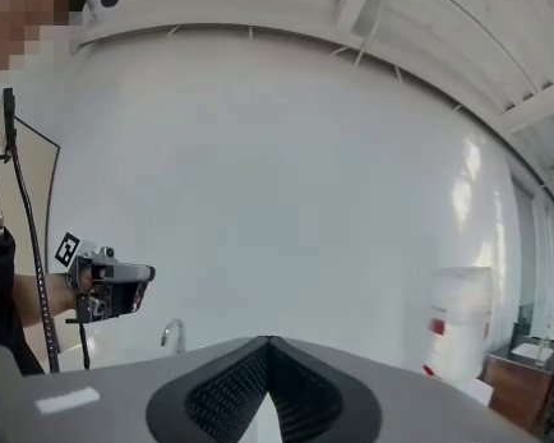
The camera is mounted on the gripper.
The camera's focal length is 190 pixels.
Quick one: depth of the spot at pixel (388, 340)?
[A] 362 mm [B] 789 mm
[B] 789 mm
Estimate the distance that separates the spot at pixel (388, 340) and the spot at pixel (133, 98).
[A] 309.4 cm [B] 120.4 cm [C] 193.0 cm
[C] 193.0 cm
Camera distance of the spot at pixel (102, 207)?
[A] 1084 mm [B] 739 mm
[B] 739 mm
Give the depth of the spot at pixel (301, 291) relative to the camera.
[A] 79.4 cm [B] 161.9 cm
[A] 79.4 cm
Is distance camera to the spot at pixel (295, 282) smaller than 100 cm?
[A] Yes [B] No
[A] Yes
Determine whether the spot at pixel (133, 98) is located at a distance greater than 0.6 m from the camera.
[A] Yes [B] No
[A] Yes
